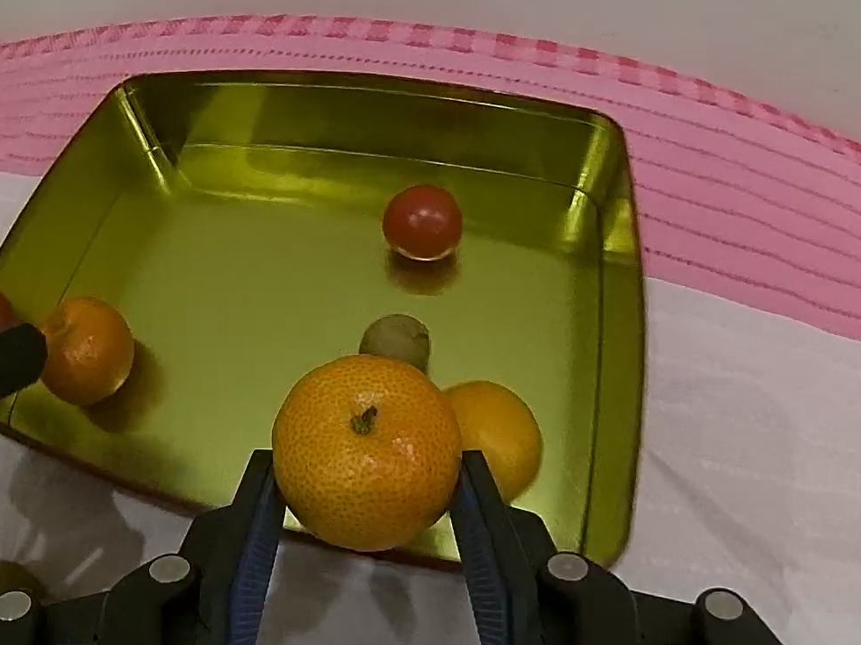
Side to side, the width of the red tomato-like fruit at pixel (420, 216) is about 3 centimetres.
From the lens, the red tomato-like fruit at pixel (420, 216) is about 20 centimetres away.
